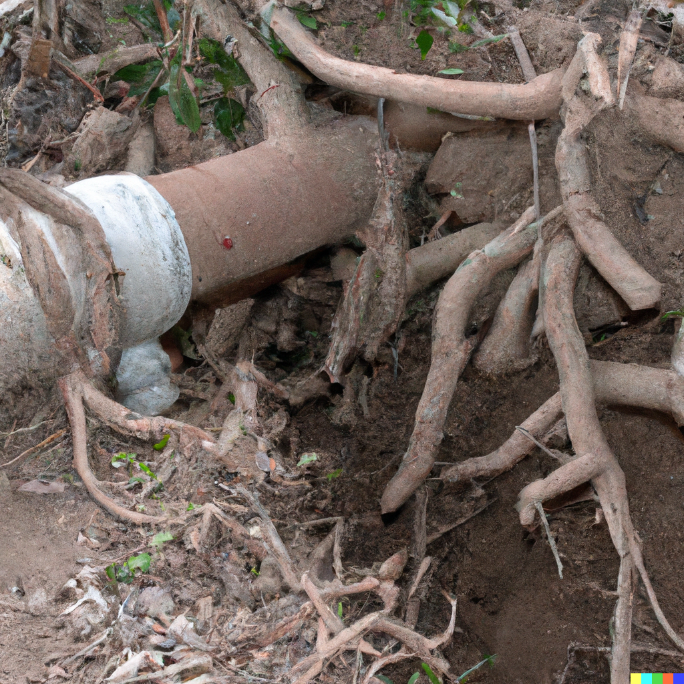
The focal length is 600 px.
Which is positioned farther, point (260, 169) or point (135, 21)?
point (135, 21)

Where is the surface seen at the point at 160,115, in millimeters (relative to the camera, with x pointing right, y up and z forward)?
(-1030, 1284, 3414)

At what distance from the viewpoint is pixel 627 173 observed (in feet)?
7.25

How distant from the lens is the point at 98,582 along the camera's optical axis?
1.76 metres

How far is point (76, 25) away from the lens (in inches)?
141

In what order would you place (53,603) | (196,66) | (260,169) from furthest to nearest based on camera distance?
(196,66)
(260,169)
(53,603)

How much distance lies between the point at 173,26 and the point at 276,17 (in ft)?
2.77

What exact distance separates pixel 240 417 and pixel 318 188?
39.9 inches

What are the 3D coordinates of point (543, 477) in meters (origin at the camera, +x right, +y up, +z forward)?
(0.71, -0.48, 2.11)

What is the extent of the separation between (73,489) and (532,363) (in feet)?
5.58

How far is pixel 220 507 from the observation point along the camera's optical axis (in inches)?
77.9

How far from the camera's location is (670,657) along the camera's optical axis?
1.77m

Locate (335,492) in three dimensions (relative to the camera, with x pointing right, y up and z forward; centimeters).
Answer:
(-2, -58, 229)

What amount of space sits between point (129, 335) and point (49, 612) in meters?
0.94

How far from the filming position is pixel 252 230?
2416 millimetres

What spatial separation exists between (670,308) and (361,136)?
1453 mm

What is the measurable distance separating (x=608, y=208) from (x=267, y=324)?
1.57 metres

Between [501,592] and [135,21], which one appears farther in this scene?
[135,21]

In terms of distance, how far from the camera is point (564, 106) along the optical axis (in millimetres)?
2232

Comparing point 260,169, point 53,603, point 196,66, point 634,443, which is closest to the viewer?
point 53,603

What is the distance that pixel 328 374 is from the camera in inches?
102

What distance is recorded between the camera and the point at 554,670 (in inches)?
74.7
